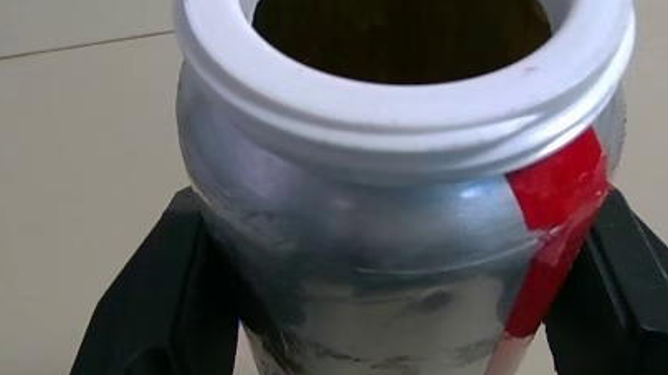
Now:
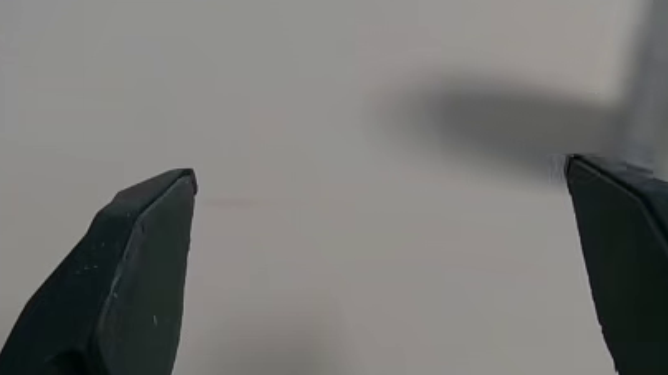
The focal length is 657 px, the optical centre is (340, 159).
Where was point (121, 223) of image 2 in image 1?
on the gripper
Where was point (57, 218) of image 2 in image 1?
out of view
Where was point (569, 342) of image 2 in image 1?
out of view
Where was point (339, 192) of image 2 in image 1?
out of view
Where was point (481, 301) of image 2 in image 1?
out of view
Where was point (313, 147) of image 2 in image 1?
out of view
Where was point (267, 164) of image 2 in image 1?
out of view
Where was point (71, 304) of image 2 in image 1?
on the gripper
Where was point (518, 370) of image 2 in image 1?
out of view
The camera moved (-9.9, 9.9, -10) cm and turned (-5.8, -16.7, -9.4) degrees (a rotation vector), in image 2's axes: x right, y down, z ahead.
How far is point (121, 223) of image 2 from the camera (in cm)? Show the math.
Match in image 1: it moves with the camera, so can't triangulate
Depth by eye ≈ 9.9 cm
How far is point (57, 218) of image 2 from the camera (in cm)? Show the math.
Match in image 1: out of view, so can't triangulate
Depth by eye ≈ 28.3 cm
